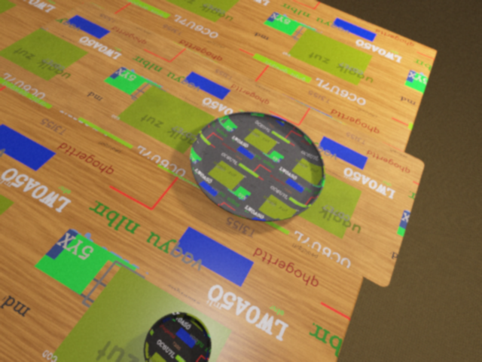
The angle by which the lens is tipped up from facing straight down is 36 degrees.
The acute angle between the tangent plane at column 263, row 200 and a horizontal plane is 0 degrees.
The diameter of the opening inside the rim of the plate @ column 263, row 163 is 16.7cm.
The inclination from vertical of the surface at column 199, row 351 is 90 degrees.
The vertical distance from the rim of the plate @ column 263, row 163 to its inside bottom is 1.0cm.
